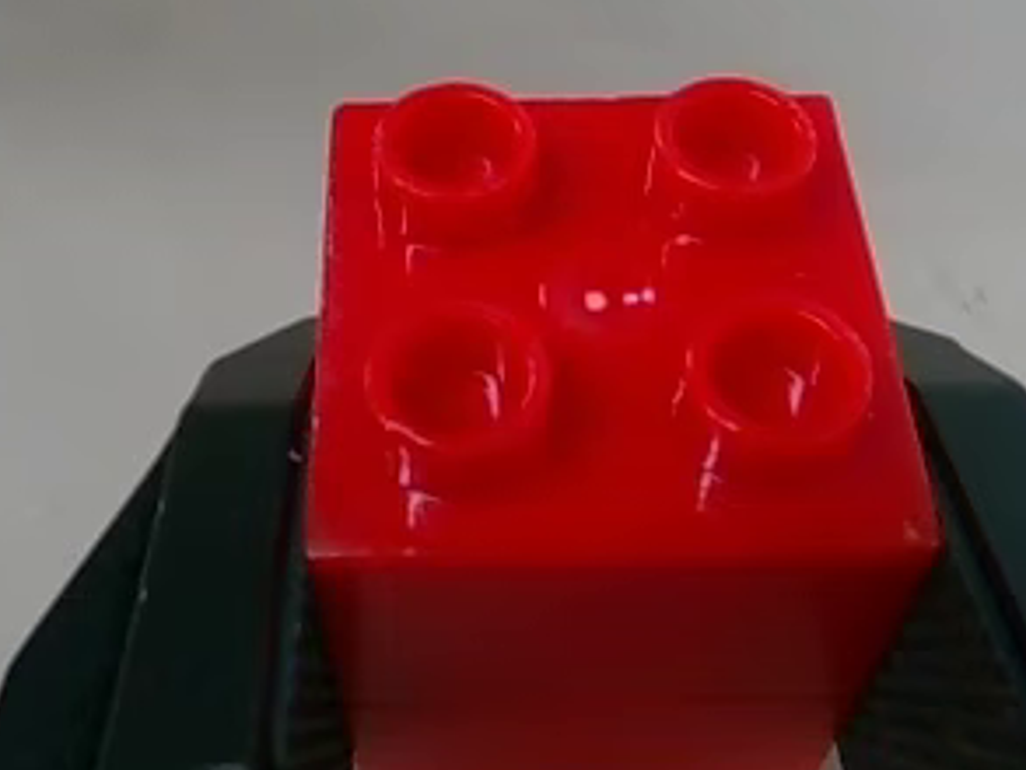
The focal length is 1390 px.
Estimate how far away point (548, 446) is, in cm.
7.0
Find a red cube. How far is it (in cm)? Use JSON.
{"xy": [621, 519], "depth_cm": 6.7}
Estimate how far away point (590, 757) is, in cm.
8.3
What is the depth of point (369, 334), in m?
0.075
